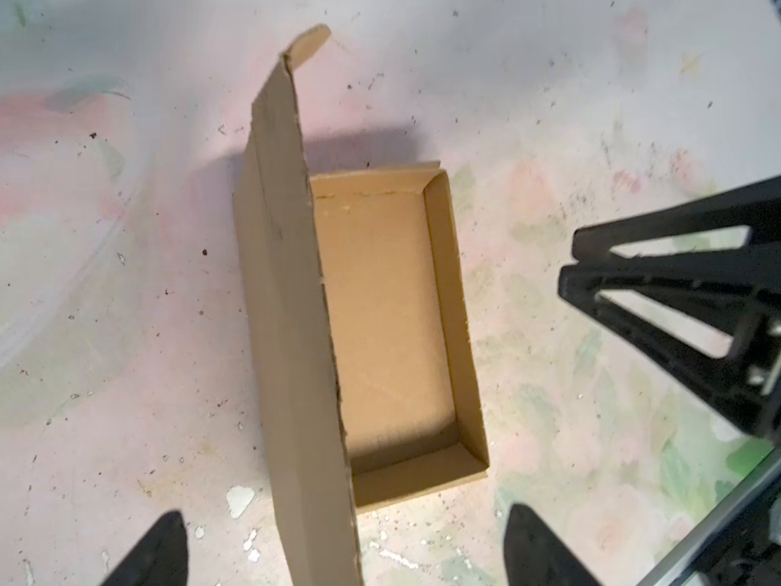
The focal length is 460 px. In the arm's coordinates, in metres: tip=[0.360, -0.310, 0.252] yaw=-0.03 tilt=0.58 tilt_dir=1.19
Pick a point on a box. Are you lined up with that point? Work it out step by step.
Box: pixel (372, 420)
Spot straight below the gripper: (266, 370)
Error right in the picture ≈ 0.080 m
Error up in the picture ≈ -0.043 m
Picture right, in the arm's axes = (cos(yaw), sin(yaw)) = (cos(-0.03), sin(-0.03)) = (1.000, -0.030)
Picture up, in the arm's axes = (-sin(yaw), cos(yaw)) = (0.030, 1.000)
Move = error right × picture right + error up × picture up = 0.080 × (1.000, -0.030) + (-0.043) × (0.030, 1.000) = (0.079, -0.045) m
New position = tip + move = (0.360, -0.310) + (0.079, -0.045) = (0.439, -0.355) m
Length of the move = √(0.079² + (-0.045)²) = 0.091 m
Lined up (within 0.02 m)? 0.091 ≥ 0.02, so no
